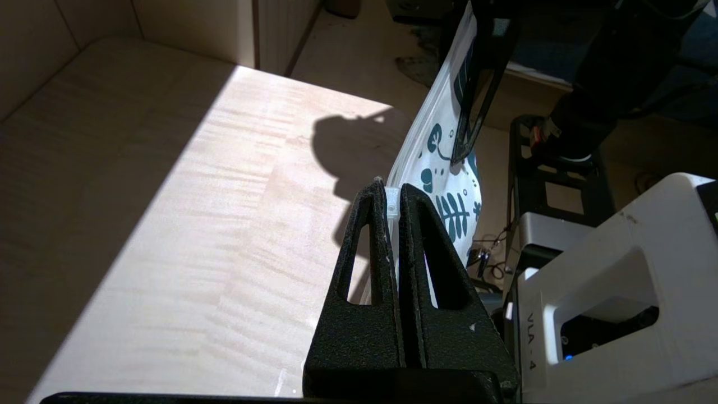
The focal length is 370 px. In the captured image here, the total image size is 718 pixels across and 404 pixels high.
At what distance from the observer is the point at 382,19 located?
1980mm

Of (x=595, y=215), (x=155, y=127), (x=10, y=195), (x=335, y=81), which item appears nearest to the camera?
(x=10, y=195)

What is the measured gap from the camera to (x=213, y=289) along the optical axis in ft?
0.87

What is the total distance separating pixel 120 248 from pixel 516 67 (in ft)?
4.63

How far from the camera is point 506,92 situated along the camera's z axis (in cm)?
145.8

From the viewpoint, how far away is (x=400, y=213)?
0.12 m

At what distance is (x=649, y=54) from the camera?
421mm

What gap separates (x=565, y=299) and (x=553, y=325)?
0.04 metres

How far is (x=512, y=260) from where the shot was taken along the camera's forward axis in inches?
19.70

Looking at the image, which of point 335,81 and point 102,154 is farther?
point 335,81

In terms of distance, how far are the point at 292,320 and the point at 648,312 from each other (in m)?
0.42

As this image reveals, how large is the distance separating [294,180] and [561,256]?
0.958 ft

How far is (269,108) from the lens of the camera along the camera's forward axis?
0.38m

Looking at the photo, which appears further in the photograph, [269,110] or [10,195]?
[269,110]

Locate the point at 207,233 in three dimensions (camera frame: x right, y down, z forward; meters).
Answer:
(-0.122, 0.022, 0.289)

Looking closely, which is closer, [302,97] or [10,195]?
[10,195]

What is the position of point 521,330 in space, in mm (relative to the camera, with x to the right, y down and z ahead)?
(193, 148, 430)

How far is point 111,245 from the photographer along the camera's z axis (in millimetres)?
270

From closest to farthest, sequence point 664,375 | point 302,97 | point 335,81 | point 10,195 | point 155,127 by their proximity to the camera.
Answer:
point 664,375
point 10,195
point 155,127
point 302,97
point 335,81

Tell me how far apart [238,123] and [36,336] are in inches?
8.96

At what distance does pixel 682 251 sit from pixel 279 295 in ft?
0.93

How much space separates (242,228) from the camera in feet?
0.98

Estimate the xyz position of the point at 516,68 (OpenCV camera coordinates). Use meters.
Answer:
(0.579, -0.508, 1.331)
